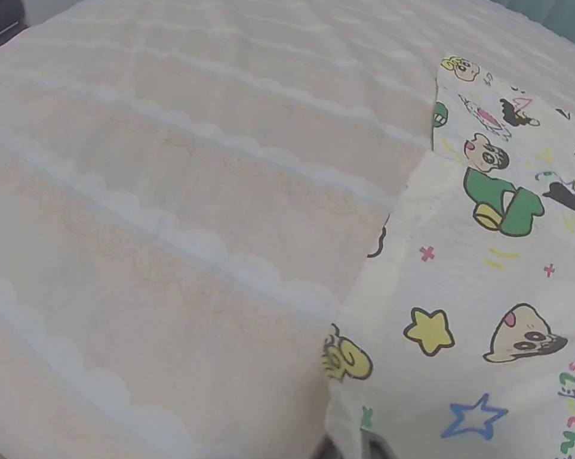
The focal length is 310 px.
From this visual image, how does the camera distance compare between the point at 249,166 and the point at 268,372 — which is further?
the point at 249,166

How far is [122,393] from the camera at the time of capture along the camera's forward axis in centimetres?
11.3

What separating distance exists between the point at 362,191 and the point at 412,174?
41 millimetres

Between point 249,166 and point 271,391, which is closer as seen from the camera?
point 271,391

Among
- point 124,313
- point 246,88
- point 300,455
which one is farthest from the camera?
point 246,88

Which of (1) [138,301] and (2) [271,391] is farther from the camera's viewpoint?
(1) [138,301]

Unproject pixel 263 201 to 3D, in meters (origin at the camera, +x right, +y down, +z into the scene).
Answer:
(-0.013, -0.015, 0.172)

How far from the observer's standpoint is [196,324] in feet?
0.42

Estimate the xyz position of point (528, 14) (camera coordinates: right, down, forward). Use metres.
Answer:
(0.959, -0.984, 0.940)

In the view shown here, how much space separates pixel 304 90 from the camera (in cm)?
24.8

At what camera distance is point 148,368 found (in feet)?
0.39

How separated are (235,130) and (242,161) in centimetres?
3.3

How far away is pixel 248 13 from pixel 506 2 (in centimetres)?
131.5

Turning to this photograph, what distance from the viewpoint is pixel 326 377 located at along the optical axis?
0.375 ft

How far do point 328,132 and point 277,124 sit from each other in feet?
0.12

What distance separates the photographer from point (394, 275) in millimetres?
139

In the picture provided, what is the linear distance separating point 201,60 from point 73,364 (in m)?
0.27

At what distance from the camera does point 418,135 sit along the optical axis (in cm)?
21.9

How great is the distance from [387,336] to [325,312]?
30mm

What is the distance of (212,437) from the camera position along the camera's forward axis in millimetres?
103

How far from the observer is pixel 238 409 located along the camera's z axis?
10.8cm

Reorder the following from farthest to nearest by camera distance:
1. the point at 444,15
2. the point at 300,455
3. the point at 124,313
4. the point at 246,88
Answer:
the point at 444,15
the point at 246,88
the point at 124,313
the point at 300,455

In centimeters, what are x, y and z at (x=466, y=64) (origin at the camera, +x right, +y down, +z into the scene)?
(19.4, -19.9, 30.0)
